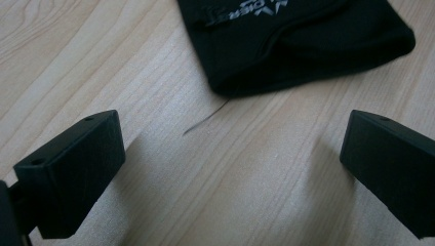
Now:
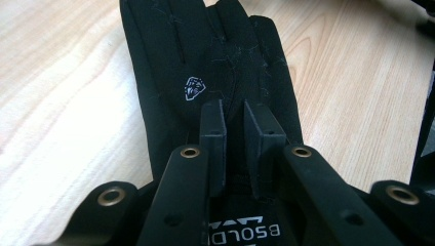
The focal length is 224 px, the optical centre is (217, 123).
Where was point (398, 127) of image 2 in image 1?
out of view
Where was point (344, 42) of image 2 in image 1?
out of view
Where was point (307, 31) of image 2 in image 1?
out of view
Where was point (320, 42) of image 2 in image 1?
out of view
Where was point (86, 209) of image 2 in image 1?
on the gripper
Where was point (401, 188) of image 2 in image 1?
on the gripper
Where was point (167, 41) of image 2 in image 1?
out of view
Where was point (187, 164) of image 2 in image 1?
on the gripper
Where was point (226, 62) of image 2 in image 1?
out of view
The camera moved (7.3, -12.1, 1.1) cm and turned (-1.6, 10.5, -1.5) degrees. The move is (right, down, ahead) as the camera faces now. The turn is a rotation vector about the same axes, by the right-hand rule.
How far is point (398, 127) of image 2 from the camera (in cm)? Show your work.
In image 1: out of view, so can't triangulate
Depth: about 18.2 cm
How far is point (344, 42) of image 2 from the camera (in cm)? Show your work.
In image 1: out of view, so can't triangulate
Depth: about 21.0 cm
